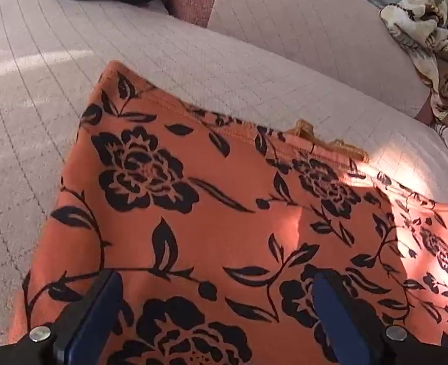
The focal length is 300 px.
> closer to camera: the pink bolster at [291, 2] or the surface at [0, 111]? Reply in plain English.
The surface at [0, 111] is nearer.
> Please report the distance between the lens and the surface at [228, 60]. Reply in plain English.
Looks like 0.465 m.
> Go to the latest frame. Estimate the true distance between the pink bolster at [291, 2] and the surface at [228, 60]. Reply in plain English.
It comes to 0.256 m.
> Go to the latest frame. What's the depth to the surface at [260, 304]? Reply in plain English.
Somewhere near 0.164 m.
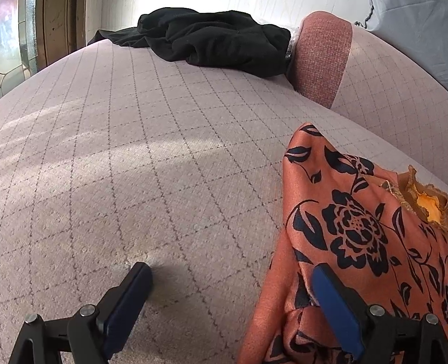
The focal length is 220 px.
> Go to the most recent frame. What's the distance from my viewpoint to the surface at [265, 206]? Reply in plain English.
0.163 m.
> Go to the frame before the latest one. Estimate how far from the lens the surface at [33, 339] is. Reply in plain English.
0.063 m or so.
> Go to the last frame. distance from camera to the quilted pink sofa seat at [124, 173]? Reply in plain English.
0.157 m from the camera.
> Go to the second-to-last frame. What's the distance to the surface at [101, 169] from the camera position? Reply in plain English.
It's 0.177 m away.
